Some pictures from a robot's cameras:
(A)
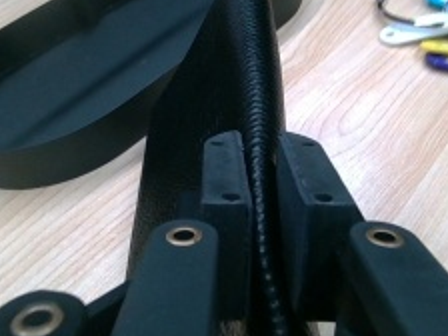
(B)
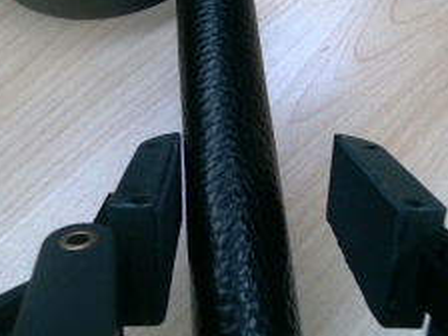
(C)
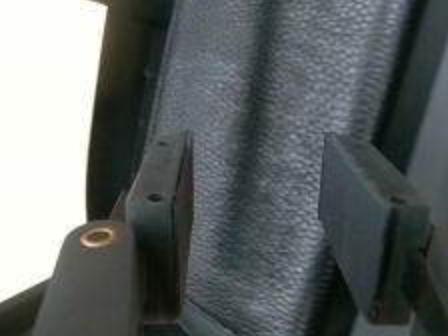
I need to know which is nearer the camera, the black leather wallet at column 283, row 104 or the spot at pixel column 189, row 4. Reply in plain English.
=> The black leather wallet at column 283, row 104, it seems.
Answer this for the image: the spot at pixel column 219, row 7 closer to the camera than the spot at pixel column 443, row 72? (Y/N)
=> N
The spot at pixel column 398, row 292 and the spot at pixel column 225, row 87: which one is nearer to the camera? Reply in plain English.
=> That would be the spot at pixel column 398, row 292.
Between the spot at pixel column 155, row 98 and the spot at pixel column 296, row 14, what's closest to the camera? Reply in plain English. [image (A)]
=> That's the spot at pixel column 155, row 98.
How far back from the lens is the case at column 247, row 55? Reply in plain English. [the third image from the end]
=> Its depth is about 157 millimetres.
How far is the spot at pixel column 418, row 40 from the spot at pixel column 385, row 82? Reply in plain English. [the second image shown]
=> Straight line: 30 millimetres.
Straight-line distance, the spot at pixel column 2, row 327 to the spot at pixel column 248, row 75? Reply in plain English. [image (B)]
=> Best guess: 74 millimetres.
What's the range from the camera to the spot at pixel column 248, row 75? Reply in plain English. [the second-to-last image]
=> Depth: 107 millimetres.
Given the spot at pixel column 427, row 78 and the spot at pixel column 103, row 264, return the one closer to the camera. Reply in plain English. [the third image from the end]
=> Going with the spot at pixel column 103, row 264.
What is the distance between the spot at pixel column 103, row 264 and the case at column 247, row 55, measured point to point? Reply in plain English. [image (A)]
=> Around 116 millimetres, point to point.
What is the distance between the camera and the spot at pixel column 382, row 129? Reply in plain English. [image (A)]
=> It's roughly 230 millimetres from the lens.
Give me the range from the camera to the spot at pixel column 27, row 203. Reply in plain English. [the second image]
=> Depth: 188 millimetres.
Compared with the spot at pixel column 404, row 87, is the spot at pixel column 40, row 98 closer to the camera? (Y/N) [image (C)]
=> N
